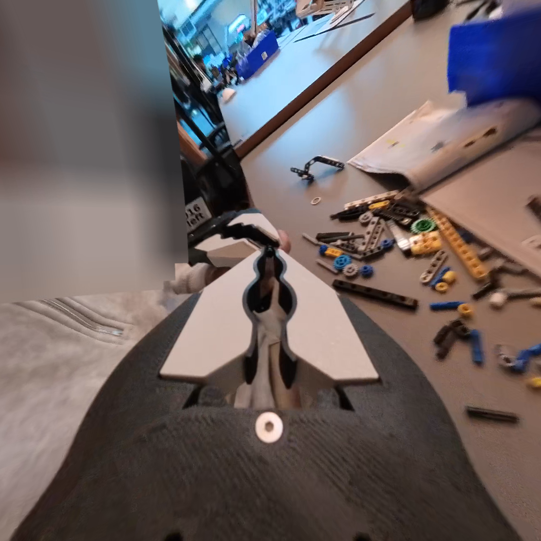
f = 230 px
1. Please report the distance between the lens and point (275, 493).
Roughly 4.1 centimetres.
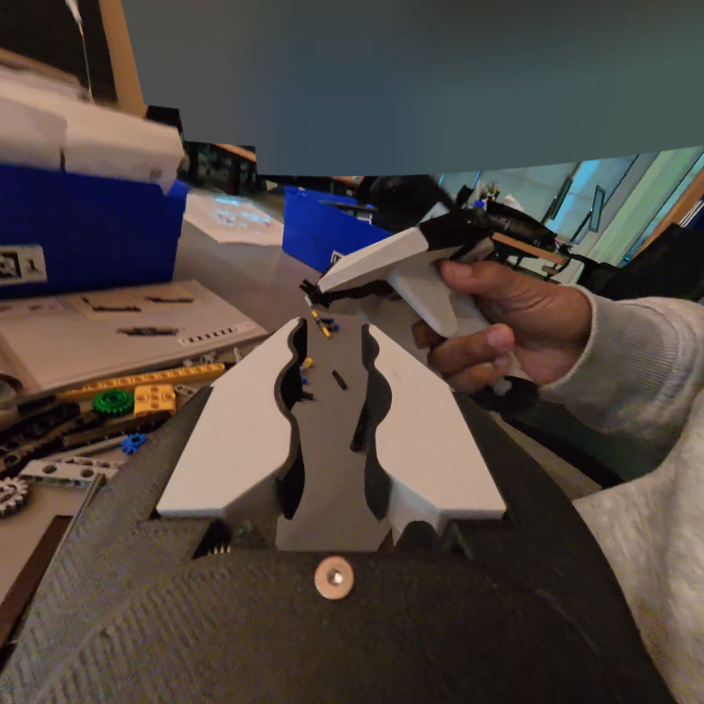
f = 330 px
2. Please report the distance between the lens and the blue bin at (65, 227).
Roughly 25.2 centimetres.
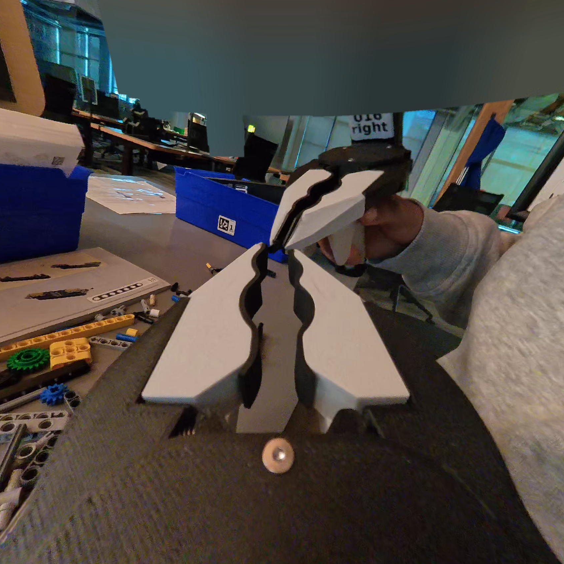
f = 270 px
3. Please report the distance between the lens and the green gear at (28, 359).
Roughly 18.4 centimetres.
